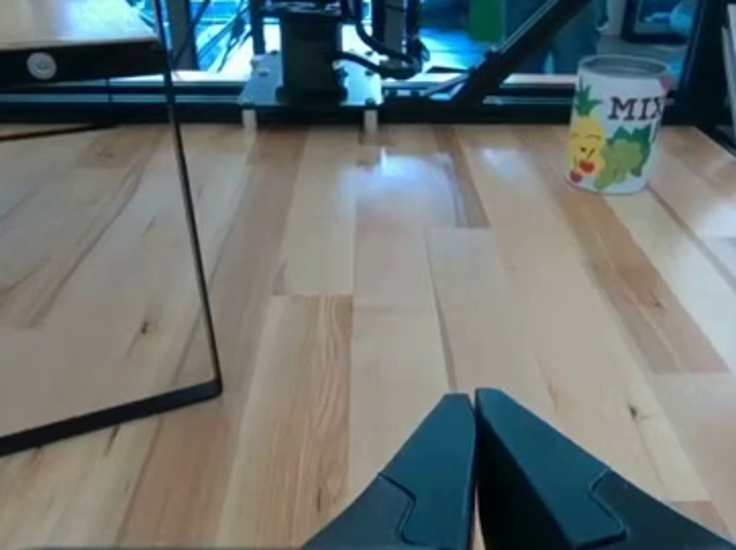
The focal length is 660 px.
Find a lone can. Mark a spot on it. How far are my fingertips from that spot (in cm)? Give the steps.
Where the fingertips would meet: pixel (469, 420), depth ≈ 11.0 cm
Lone can: pixel (614, 125), depth ≈ 44.8 cm
Ahead = object depth − fingertip depth = 44.8 − 11.0 = 33.8 cm
Right of the fingertips ≈ 13.0 cm
Down from the fingertips ≈ -14.1 cm
Straight-line distance = √(ahead² + right² + down²) = √(33.8² + 13.0² + (-14.1)²) = 38.9 cm
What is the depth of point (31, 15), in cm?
23.0
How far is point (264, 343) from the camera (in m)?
0.316
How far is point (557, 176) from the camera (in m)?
0.505
